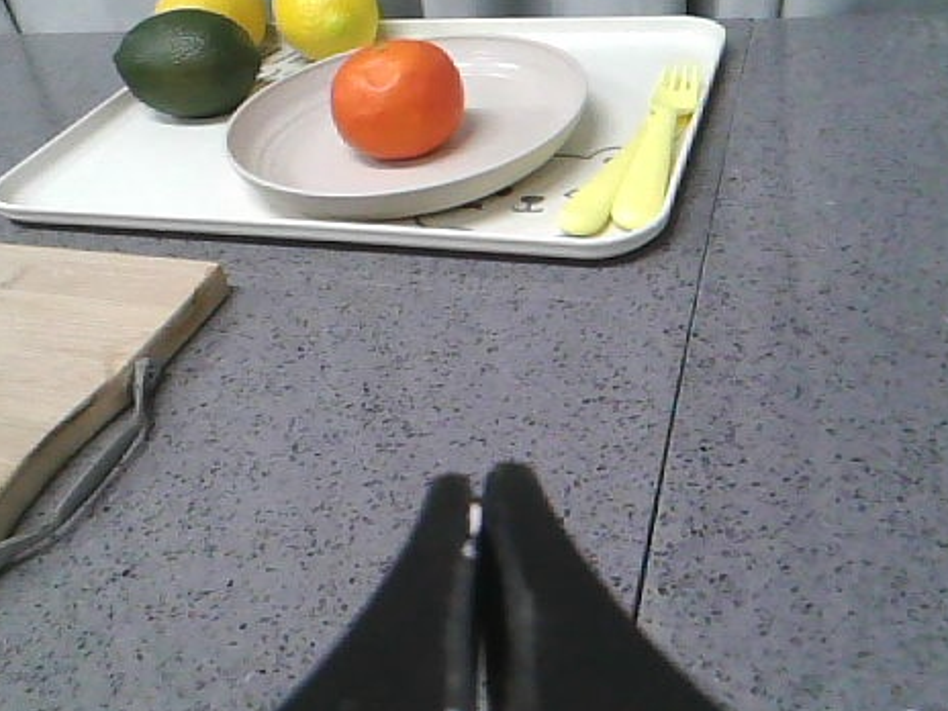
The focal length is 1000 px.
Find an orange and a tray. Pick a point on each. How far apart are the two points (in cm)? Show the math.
Orange: at (397, 90), depth ≈ 50.8 cm
Tray: at (125, 166), depth ≈ 59.2 cm
Offset across the image ≈ 16.8 cm
Depth offset = 59.2 − 50.8 = 8.4 cm
Distance = √(offset across the image² + depth offset²) = √(16.8² + 8.4²) = 18.8 cm
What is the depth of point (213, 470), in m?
0.37
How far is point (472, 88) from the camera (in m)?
0.62
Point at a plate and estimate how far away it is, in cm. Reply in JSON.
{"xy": [526, 88], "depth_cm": 60.4}
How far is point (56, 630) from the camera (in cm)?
32.0
